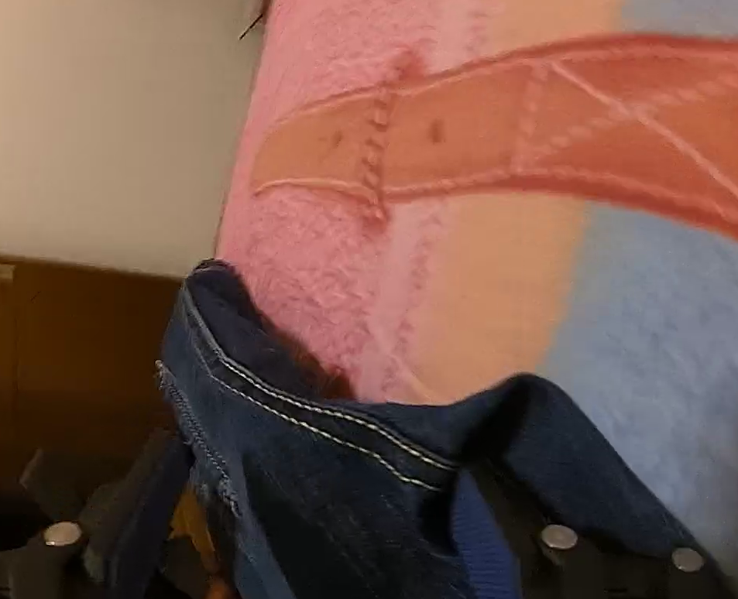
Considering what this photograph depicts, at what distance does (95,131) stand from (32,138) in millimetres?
249

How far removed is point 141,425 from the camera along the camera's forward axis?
173.4cm

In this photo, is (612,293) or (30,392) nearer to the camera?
(612,293)

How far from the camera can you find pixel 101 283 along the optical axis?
1532mm

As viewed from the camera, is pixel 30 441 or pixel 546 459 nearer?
pixel 546 459

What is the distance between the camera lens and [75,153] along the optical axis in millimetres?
1444

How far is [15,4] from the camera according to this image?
1135mm

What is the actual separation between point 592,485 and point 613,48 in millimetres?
95

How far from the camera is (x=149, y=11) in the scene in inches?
55.47

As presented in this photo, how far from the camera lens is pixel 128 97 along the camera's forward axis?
1481 mm

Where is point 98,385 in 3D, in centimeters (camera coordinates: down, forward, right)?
(33.2, 160.6, -104.1)

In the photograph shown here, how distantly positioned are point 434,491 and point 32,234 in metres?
1.859

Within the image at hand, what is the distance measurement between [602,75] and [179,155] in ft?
5.891

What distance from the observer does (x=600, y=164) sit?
0.306 feet

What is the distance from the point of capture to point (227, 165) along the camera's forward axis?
1734 mm

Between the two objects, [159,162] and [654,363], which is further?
[159,162]

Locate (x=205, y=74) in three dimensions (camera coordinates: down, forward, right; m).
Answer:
(-0.870, 1.592, -0.598)

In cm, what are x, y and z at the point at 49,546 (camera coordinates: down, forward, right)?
(4.2, 5.9, -5.3)

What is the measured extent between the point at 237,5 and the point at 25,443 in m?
1.971

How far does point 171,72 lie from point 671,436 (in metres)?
1.873

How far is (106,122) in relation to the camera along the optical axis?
147.0 centimetres
